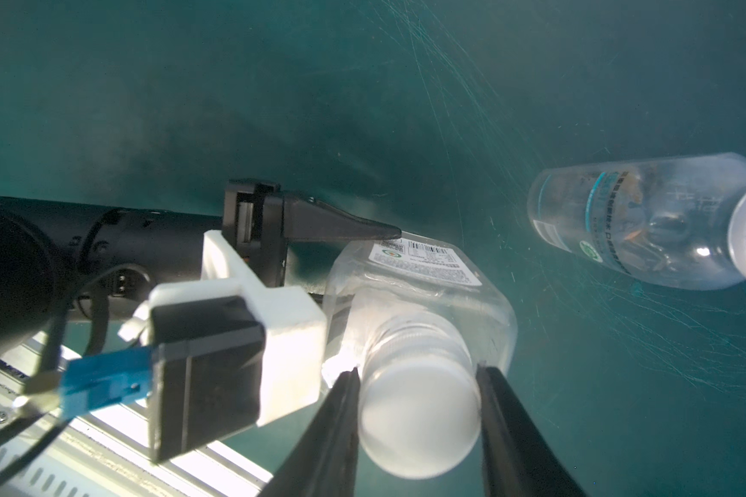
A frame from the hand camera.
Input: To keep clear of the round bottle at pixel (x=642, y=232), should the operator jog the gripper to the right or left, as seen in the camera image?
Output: left
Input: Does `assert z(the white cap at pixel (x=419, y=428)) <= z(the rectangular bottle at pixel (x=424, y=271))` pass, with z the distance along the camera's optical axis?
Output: yes
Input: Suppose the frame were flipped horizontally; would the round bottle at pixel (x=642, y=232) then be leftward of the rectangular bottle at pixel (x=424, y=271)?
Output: yes
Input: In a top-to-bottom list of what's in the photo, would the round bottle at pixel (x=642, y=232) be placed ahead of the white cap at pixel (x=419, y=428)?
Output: yes
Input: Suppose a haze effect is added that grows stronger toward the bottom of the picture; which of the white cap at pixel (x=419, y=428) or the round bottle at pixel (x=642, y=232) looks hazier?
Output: the white cap
